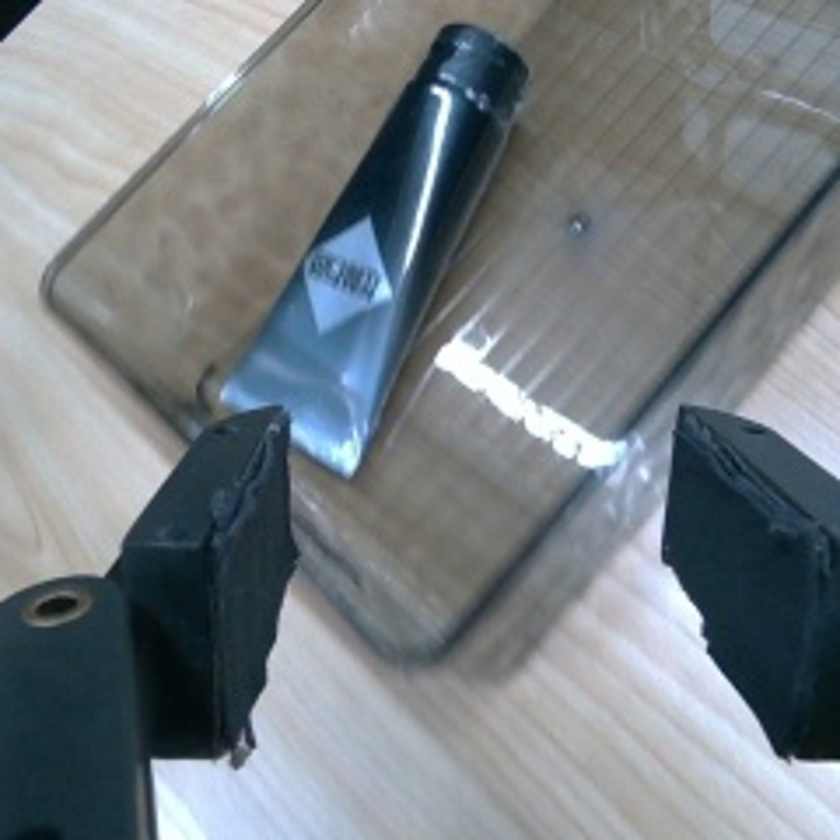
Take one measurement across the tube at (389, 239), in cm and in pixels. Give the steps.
Real size ≈ 4.3 cm
Endpoints: (334, 205), (444, 273)
Size in the image = √((444 − 334)² + (273 − 205)²) = 129 px
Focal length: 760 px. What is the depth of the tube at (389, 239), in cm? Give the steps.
Distance = focal length × real size / size in the image = 760 × 4.3 / 129 = 25.3 cm
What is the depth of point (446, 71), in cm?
24.5
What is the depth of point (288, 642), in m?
0.23
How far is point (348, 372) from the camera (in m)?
0.24
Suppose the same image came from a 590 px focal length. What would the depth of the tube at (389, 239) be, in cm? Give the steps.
Distance = focal length × real size / size in the image = 590 × 4.3 / 129 = 19.7 cm
